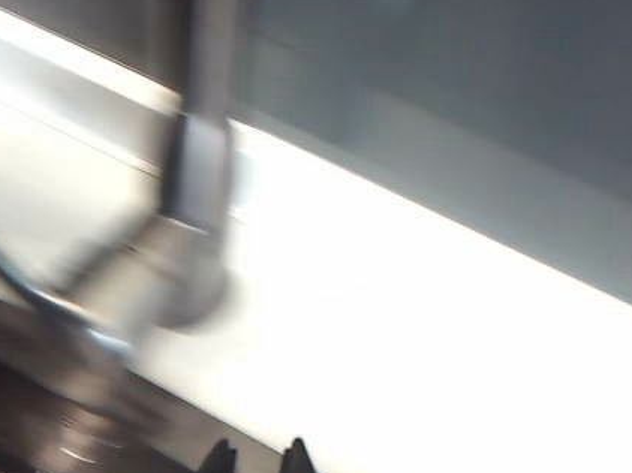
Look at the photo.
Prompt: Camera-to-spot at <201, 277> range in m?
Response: 0.272 meters

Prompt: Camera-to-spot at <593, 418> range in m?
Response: 0.335 meters

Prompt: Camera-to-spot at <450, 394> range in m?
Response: 0.333 meters

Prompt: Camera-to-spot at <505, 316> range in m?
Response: 0.333 meters

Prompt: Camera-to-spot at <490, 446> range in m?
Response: 0.320 meters

